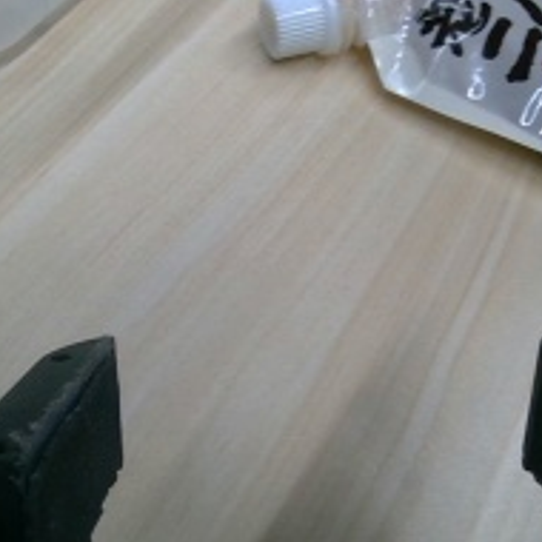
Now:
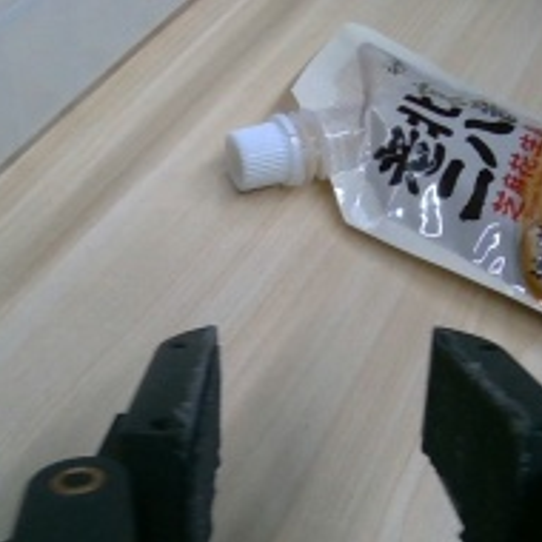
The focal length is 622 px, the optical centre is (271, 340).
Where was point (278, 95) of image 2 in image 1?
out of view
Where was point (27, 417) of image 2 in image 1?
[64, 274]
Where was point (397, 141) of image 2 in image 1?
[440, 3]
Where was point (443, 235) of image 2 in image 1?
[489, 98]
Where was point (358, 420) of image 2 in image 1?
[399, 283]
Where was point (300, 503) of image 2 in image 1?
[340, 360]
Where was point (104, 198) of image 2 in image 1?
[136, 67]
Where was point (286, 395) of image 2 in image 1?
[325, 257]
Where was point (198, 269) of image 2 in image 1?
[233, 136]
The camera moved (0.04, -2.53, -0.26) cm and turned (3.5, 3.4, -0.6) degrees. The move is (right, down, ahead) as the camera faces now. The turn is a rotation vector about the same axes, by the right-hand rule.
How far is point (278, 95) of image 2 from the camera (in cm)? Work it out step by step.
Same point in image 1: out of view, so can't triangulate
Depth by eye ~ 21.0 cm
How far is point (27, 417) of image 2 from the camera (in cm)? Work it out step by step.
Same point in image 1: (64, 274)
Lens distortion: small
Corrected for the turn = (64, 274) rotated by (-3.5, -3.4, 0.6) degrees = (24, 309)
Shift in y = 309 - 417 = -108 px
Pixels from centre = 309 - 340 = -31 px
Depth = (focal length * move down - pixels from centre * move ahead) / shift = (622 * (-2.53) - (-31) * (-0.26)) / (-108) = (-1573.66 - 8.06) / (-108) = -1581.72 / (-108) = 14.6 cm
